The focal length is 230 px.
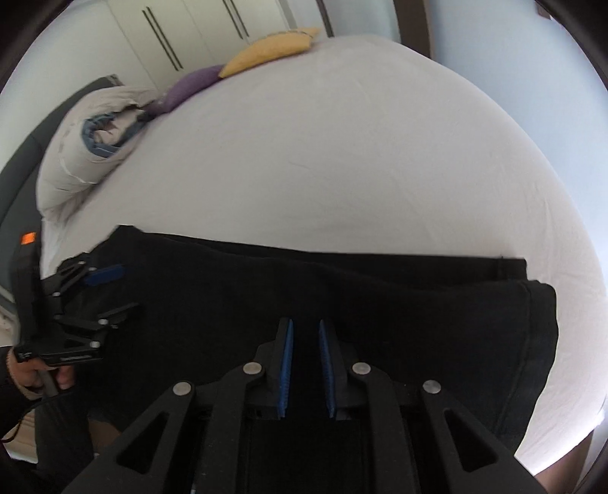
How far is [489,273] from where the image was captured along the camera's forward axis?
140 millimetres

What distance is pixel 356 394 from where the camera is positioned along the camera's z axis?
0.237 feet

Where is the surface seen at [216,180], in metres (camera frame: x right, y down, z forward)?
(-0.127, -0.118, 0.300)

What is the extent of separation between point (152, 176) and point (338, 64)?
1.786 feet

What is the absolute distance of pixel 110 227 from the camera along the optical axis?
38.6 cm

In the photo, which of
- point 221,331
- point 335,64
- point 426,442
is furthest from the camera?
point 335,64

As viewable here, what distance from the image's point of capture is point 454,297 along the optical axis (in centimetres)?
14.1

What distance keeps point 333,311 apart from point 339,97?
0.360 metres

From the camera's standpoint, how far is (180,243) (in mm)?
254

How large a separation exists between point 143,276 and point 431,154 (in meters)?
0.381

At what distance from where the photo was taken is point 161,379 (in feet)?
0.578

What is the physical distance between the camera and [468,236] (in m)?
0.156

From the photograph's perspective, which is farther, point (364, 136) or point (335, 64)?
point (335, 64)

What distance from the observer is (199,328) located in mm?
192

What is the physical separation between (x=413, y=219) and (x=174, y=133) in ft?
2.215

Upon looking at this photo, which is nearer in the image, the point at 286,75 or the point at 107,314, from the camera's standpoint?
the point at 107,314

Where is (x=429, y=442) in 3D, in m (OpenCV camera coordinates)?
(0.037, 0.053, 0.046)
